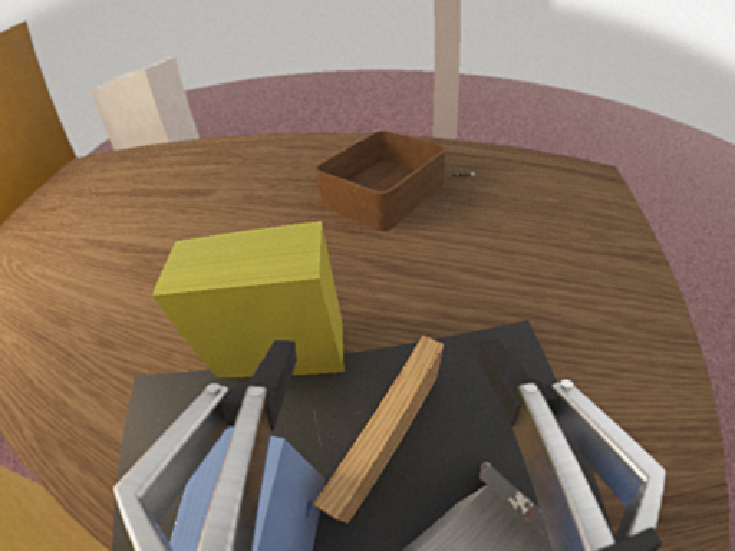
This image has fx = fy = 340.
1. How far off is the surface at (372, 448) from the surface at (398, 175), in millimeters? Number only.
420
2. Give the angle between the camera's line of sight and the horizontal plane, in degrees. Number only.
46
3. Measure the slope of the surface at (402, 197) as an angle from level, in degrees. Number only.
90
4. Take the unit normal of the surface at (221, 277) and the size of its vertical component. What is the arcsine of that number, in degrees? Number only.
90
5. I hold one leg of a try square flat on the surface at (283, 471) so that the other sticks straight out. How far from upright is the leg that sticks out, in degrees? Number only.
89
